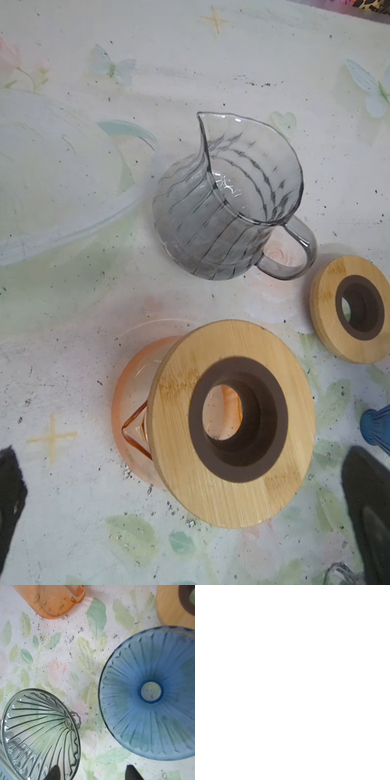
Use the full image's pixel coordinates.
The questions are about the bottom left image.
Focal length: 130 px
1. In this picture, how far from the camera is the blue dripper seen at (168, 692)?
~5.7 in
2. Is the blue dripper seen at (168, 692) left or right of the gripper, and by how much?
3.5 in to the right
